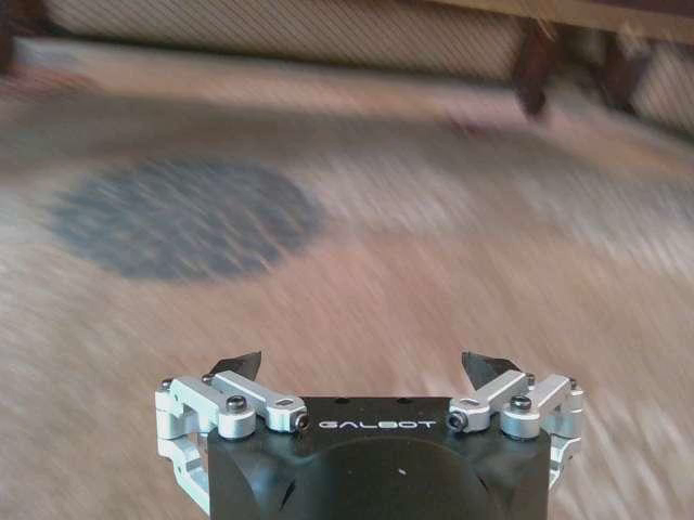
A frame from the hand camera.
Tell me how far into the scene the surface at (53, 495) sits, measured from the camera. Its depth is about 27.7 centimetres.
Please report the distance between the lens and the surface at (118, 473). 29.4 centimetres.
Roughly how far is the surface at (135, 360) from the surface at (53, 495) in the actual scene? Best guess: 12.0 centimetres.
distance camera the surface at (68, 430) Roughly 31.4 centimetres.
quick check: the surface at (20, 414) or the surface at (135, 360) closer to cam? Closer: the surface at (20, 414)
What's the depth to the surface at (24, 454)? Roughly 29.6 centimetres.
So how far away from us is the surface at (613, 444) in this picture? Maybe 37.3 centimetres.
